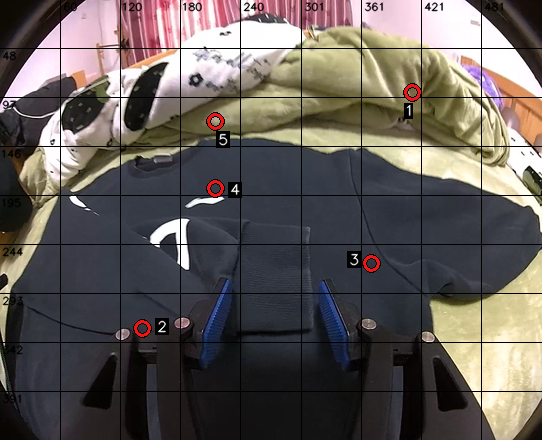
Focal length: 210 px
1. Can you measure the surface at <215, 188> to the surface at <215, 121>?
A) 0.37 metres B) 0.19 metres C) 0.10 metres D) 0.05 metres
B)
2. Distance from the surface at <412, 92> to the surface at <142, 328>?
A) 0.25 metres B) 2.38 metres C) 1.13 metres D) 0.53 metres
D)
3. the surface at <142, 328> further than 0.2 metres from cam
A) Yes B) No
B)
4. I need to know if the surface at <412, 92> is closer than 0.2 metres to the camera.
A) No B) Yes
A)
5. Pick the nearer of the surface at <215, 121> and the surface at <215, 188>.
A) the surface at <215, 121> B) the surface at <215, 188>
B)
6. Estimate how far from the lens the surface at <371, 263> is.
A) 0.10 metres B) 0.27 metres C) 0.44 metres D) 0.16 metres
D)
